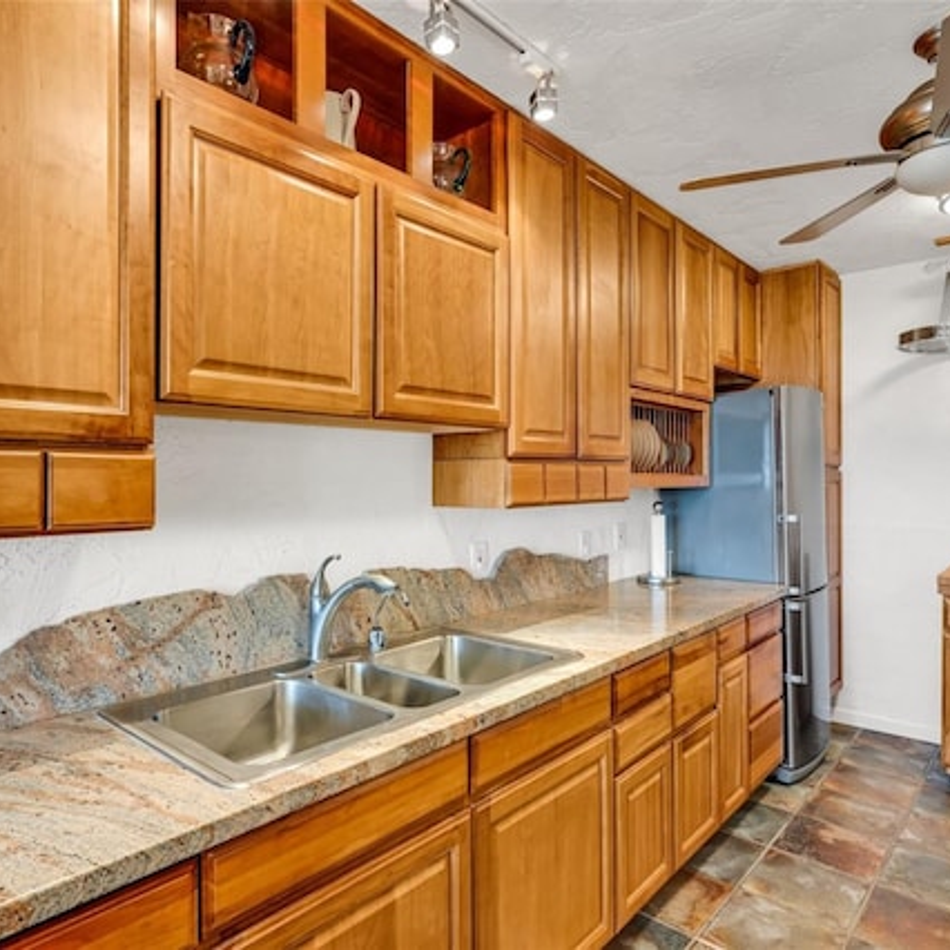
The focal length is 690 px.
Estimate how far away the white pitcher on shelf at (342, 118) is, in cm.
171.1
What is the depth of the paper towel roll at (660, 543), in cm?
312.1
